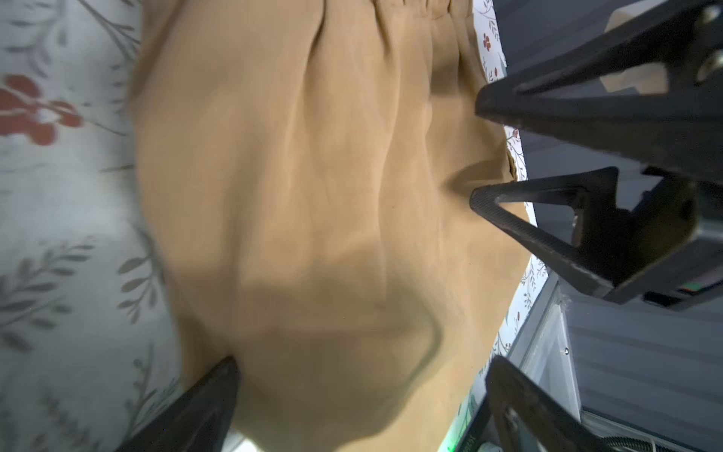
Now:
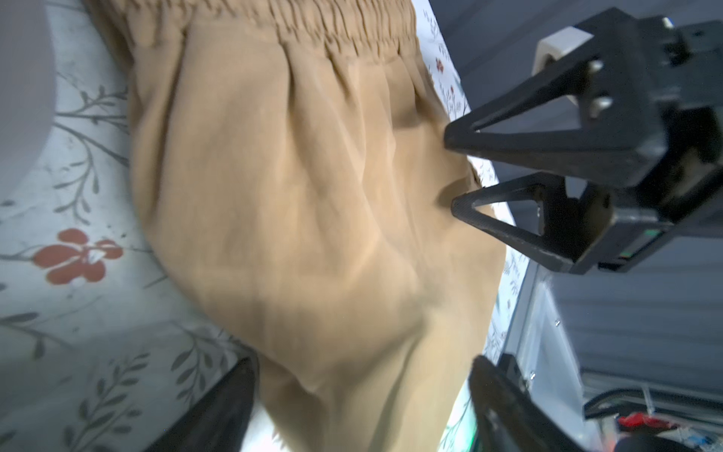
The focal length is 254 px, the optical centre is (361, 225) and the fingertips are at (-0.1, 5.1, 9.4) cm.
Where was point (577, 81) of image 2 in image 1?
[675, 39]
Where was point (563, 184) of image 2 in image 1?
[613, 190]
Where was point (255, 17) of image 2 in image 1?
out of view
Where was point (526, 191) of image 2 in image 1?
[564, 193]
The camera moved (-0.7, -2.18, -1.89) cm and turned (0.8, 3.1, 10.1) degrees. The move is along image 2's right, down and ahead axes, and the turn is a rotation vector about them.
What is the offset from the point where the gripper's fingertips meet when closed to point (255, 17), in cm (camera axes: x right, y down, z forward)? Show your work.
Match in image 1: out of view, so can't triangulate
Depth ≈ 10.7 cm
Right of the camera ≈ -4.5 cm
Down from the camera ≈ -8.3 cm
Offset = (right, down, depth) - fingertips = (-4.5, -8.3, 10.7) - (-0.1, 5.1, 9.4) = (-4.4, -13.4, 1.3) cm
Would the fingertips close on that exact spot? no
